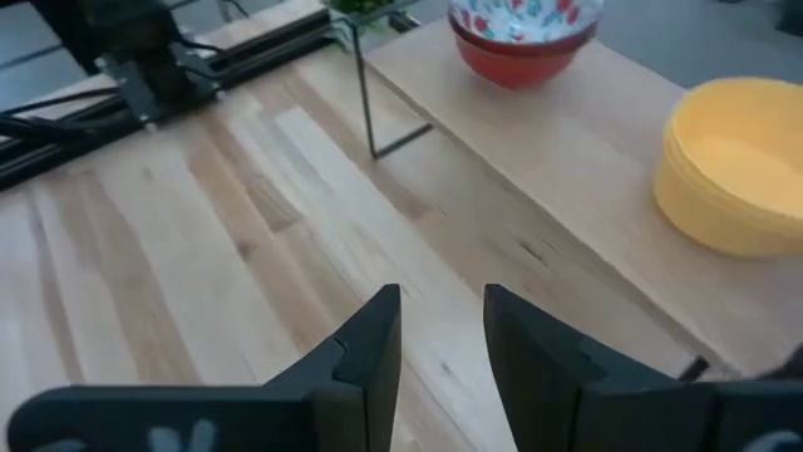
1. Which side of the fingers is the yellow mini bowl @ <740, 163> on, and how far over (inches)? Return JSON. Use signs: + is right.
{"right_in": 8.8}
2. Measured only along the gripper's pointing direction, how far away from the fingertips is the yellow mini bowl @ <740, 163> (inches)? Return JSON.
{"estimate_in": 7.2}
